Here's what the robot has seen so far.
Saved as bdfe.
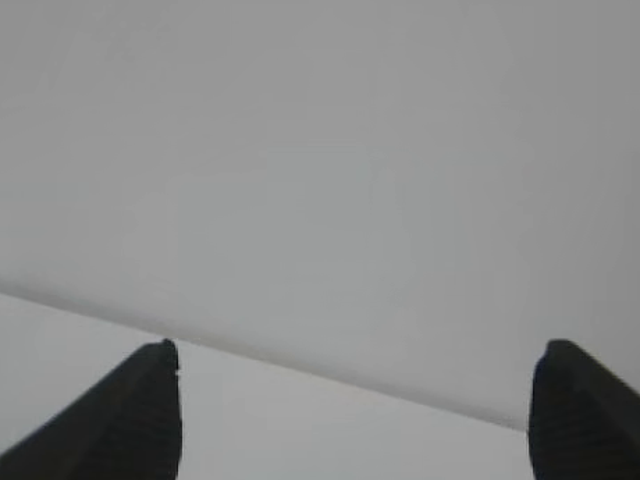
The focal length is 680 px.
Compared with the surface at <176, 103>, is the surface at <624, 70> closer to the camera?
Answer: yes
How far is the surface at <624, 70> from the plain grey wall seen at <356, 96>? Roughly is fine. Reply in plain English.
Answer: 20 cm or so.
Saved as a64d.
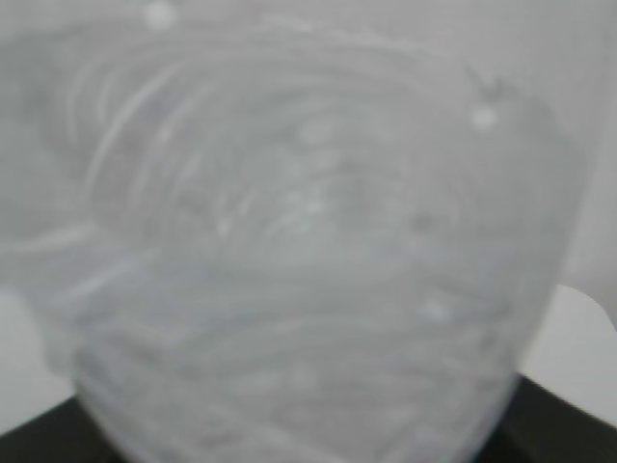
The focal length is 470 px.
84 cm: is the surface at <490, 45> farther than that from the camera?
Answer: no
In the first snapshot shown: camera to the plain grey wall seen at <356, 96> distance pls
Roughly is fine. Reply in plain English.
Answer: That's 53 cm.
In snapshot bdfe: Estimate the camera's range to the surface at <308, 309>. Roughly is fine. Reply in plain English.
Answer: Approximately 64 cm.
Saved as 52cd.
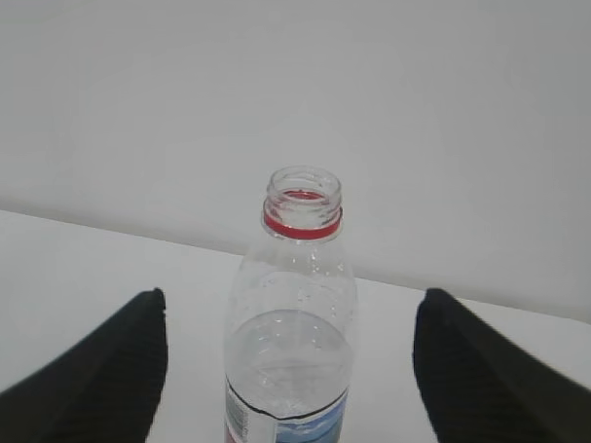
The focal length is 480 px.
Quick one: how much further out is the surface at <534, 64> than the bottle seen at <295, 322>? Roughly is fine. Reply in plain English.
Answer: Around 16 cm, I think.
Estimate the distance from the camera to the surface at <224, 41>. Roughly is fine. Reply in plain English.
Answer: 40 cm.
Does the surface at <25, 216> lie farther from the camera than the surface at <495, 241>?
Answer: yes
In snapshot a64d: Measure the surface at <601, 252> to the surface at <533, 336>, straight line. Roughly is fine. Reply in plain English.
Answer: Best guess: 12 cm.
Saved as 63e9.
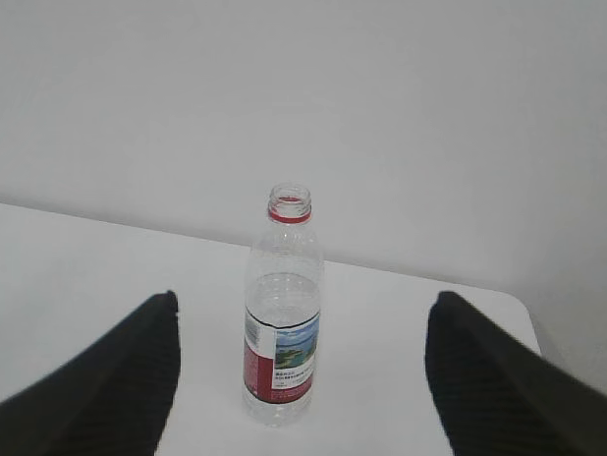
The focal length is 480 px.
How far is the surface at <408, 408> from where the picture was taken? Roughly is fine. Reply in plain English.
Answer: Depth: 46 cm.
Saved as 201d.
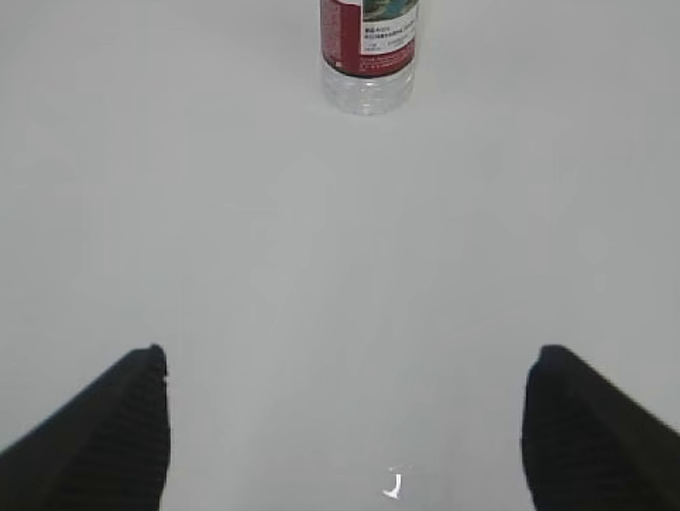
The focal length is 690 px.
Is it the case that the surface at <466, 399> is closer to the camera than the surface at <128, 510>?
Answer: no
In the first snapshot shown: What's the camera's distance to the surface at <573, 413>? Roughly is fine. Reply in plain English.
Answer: 10 cm.
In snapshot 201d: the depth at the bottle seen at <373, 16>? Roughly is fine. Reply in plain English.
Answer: Somewhere near 40 cm.
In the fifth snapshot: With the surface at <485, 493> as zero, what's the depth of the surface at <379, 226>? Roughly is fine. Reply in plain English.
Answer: My estimate is 9 cm.
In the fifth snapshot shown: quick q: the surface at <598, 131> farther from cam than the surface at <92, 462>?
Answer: yes
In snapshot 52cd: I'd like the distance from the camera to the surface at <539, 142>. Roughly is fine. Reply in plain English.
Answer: 39 cm.
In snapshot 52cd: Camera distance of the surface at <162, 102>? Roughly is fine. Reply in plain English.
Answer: Close to 45 cm.
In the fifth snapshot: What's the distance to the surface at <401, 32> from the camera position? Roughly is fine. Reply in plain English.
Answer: Its depth is about 41 cm.
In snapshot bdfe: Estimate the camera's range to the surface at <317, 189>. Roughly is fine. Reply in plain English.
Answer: 58 cm.
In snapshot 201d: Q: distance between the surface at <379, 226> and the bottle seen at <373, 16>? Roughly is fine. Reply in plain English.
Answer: About 12 cm apart.
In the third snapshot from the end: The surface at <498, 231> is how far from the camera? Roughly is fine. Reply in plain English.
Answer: I'd estimate 45 cm.
